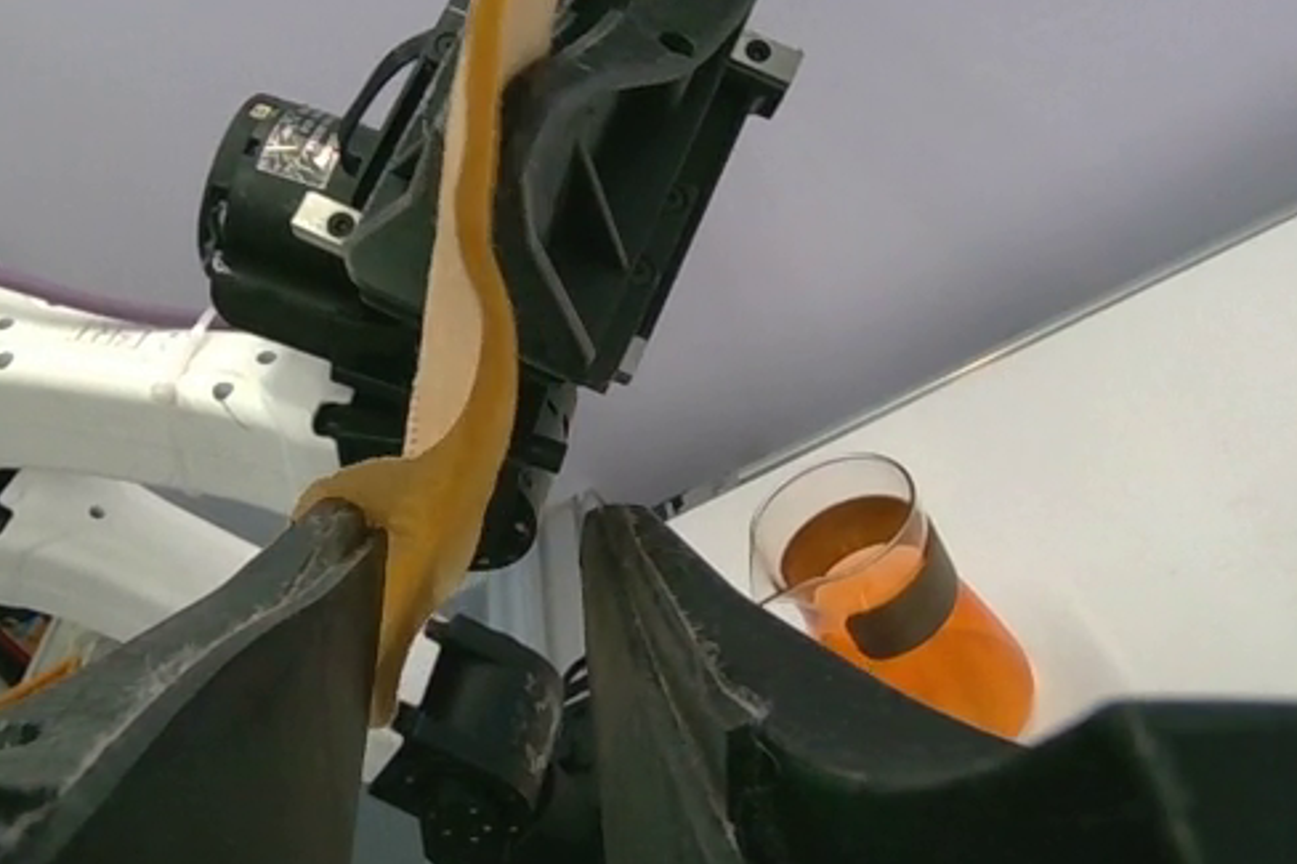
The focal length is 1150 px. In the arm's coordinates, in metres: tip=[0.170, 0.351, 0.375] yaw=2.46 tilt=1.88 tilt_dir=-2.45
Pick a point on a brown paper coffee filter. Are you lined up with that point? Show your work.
Brown paper coffee filter: pixel (426, 490)
Where the gripper would land, going straight down: (479, 531)
Gap right in the picture ≈ -0.001 m
Gap up in the picture ≈ -0.005 m (measured in the arm's xy plane; from this camera angle, the point appears above the landing spot)
Picture right, in the arm's axes = (cos(yaw), sin(yaw)) = (cos(2.46), sin(2.46)) = (-0.777, 0.630)
Picture up, in the arm's axes = (-sin(yaw), cos(yaw)) = (-0.630, -0.777)
Move = gap right × picture right + gap up × picture up = -0.001 × (-0.777, 0.630) + (-0.005) × (-0.630, -0.777) = (0.004, 0.003) m
Target = tip + move = (0.170, 0.351) + (0.004, 0.003) = (0.174, 0.354) m
Length of the move = √(0.004² + 0.003²) = 0.005 m
Lined up (within 0.02 m)? 0.005 < 0.02, so yes
